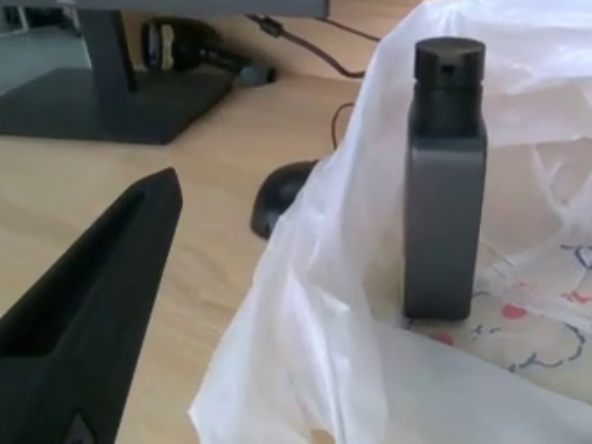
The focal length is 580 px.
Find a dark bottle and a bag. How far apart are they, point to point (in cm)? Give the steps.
Dark bottle: at (447, 139), depth: about 25.8 cm
Bag: at (533, 401), depth: about 25.1 cm
Offset in the image plane: about 12.0 cm
Depth offset = 25.8 - 25.1 = 0.7 cm
Distance = sqrt(offset in the image plane^2 + depth offset^2) = sqrt(12.0^2 + 0.7^2) = 12.0 cm
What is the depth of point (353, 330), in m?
0.227
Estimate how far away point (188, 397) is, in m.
0.264
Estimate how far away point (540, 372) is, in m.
0.271
